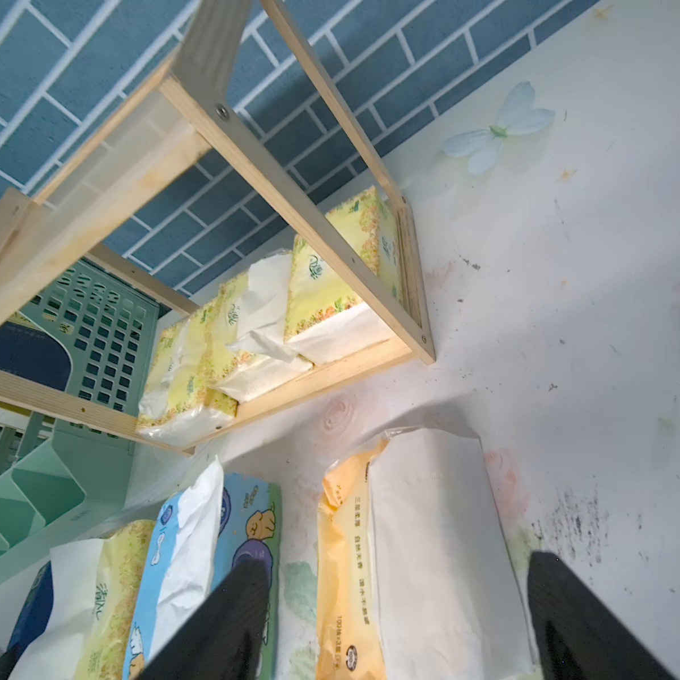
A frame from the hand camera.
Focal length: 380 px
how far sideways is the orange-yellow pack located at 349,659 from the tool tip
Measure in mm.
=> I'd say 23 millimetres left.
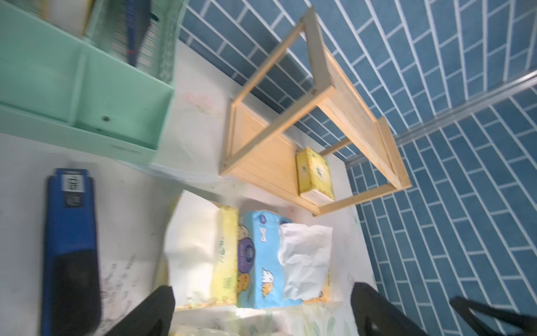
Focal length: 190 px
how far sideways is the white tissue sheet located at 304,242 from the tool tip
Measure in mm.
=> I'd say 75 millimetres right.
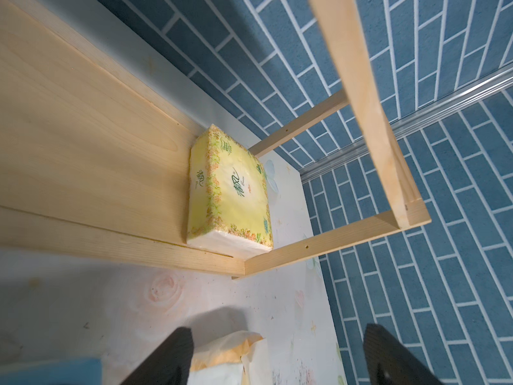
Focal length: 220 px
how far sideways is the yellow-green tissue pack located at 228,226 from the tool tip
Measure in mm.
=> I'd say 46 millimetres left.
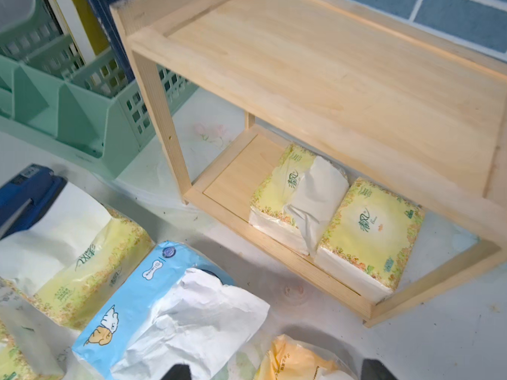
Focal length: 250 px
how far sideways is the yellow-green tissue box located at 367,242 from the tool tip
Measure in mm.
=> I'd say 111 millimetres right.
